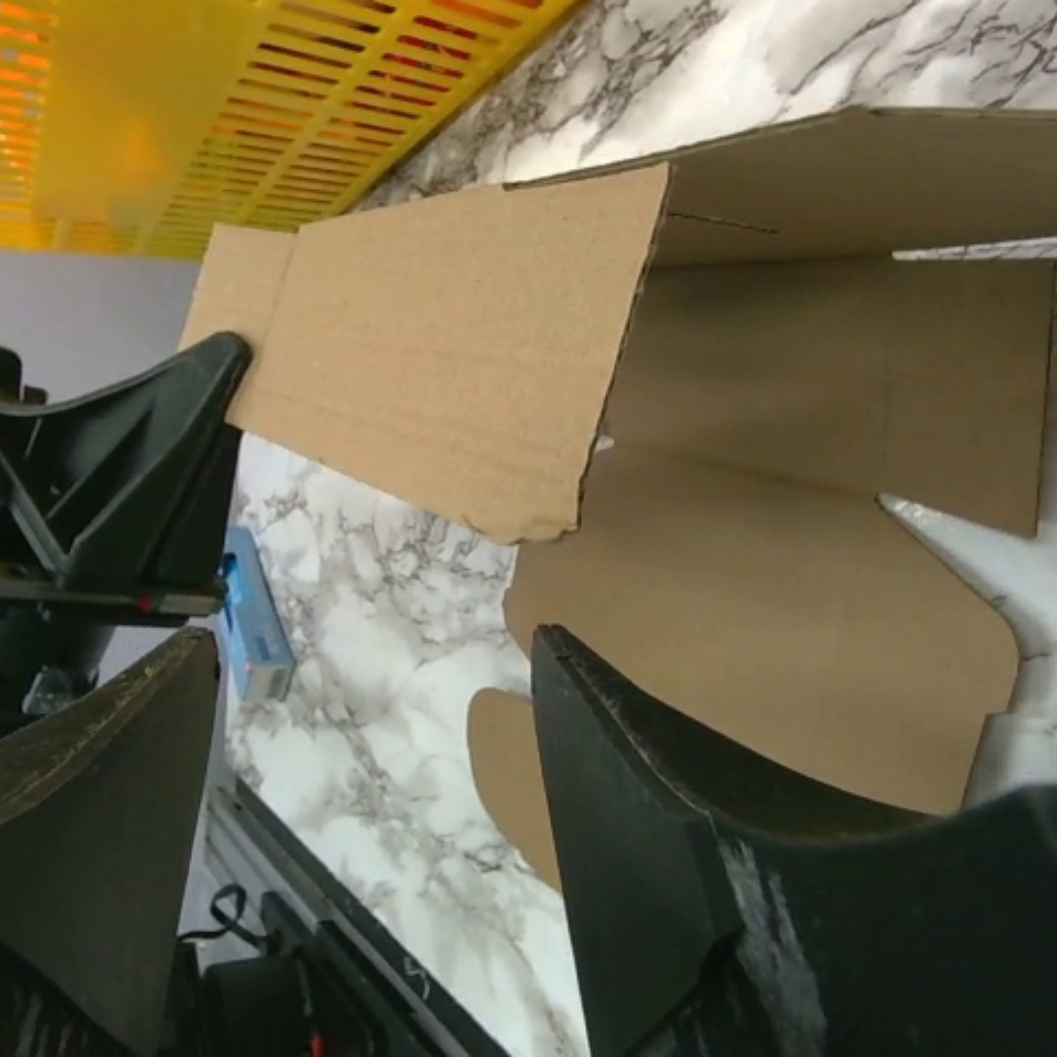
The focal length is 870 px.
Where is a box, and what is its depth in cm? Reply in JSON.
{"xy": [441, 340], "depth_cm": 16.2}
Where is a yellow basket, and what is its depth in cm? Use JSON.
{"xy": [95, 126], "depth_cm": 40.6}
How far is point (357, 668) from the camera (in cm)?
50.4
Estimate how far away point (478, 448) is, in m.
0.145
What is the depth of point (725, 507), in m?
0.258
